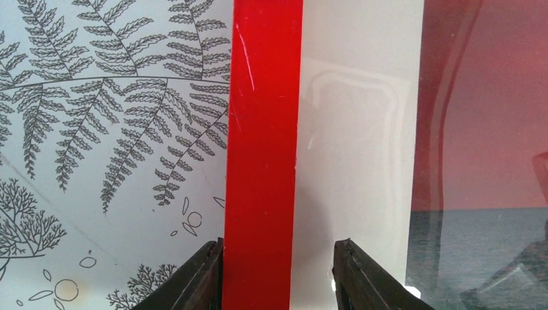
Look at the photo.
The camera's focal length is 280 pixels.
Q1. Depth of the point at (47, 146) from the viewer, in centimeters? A rough figure will do.
A1. 11 cm

Q2. For this image, determine the depth of the point at (138, 262). (Unit: centimeters) A rough figure will do.
A2. 11 cm

Q3. From the camera, how far is the point at (315, 140), in centimeters? A rough figure will do.
A3. 11 cm

Q4. Along the viewing direction, how far away is the point at (125, 124), in centimeters? A rough figure will do.
A4. 11 cm

Q5. i need the depth for the point at (150, 132)
(Unit: centimeters) A rough figure will do.
A5. 11 cm

Q6. distance from camera to the point at (502, 167), in centimeters? A rough figure will do.
A6. 11 cm

Q7. From the camera, how far is the point at (401, 92), in centimeters? A rough figure will do.
A7. 11 cm

